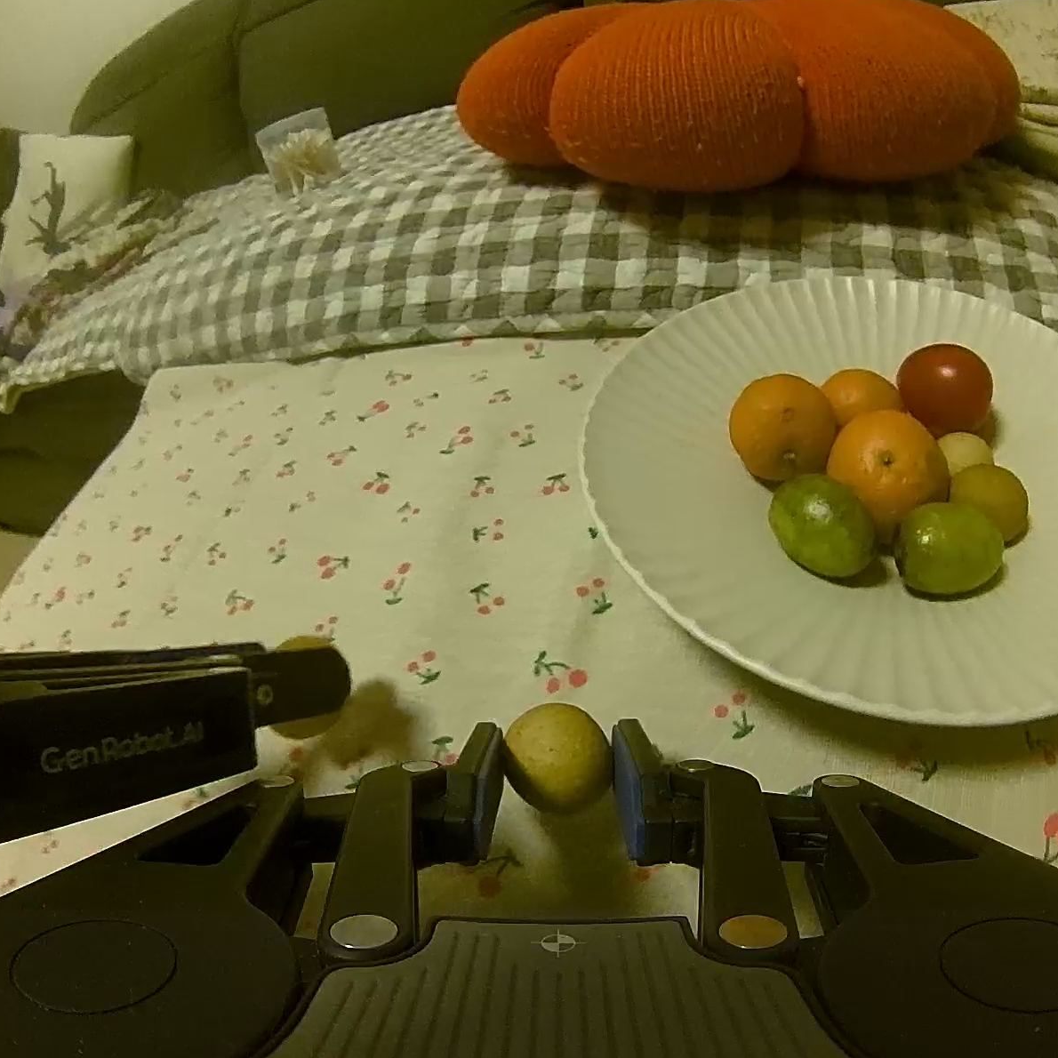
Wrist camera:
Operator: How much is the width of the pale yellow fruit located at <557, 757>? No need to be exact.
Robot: Probably around 0.02 m.
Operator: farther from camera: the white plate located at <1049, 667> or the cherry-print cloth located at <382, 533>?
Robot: The cherry-print cloth is further.
